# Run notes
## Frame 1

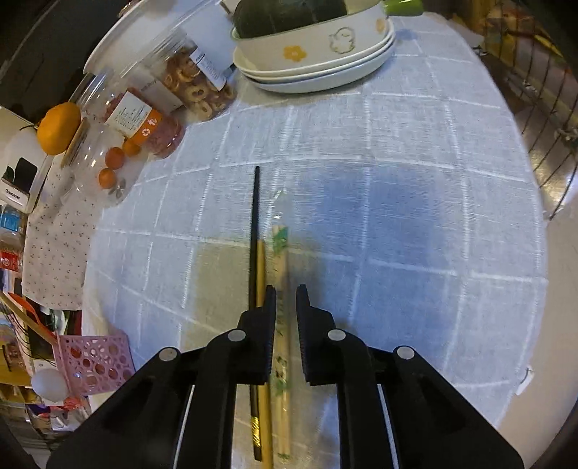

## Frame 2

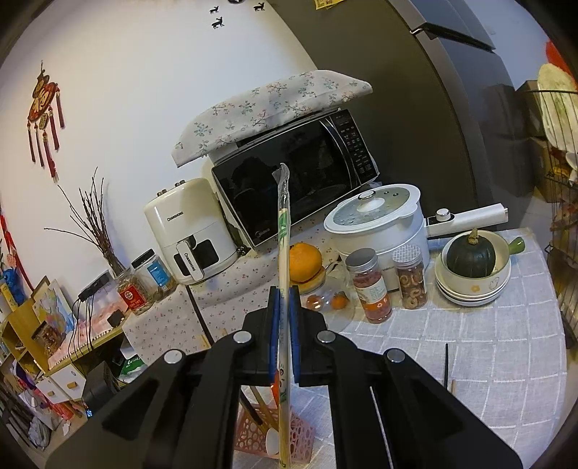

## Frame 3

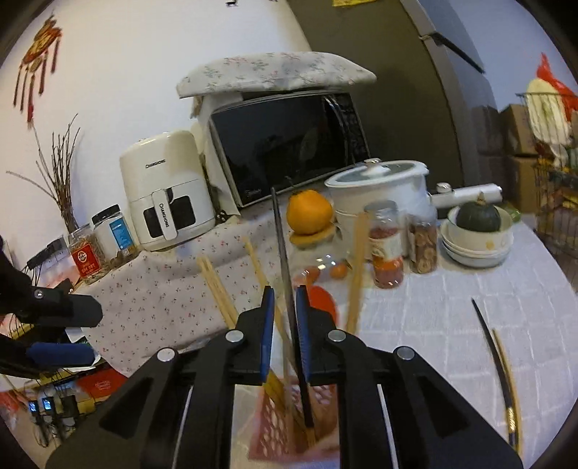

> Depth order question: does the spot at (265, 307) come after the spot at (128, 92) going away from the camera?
no
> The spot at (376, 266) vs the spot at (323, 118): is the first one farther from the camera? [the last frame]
no
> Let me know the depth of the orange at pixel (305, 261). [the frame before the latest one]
Roughly 407 mm.
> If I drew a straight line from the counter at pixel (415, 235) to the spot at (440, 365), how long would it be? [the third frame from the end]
Roughly 85 mm.
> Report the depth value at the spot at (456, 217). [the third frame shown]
Roughly 329 mm.
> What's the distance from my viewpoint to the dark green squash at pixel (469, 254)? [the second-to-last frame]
Estimated at 274 mm.
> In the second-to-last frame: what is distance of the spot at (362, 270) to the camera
354 mm or so.
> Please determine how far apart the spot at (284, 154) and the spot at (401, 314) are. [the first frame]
My estimate is 145 mm.
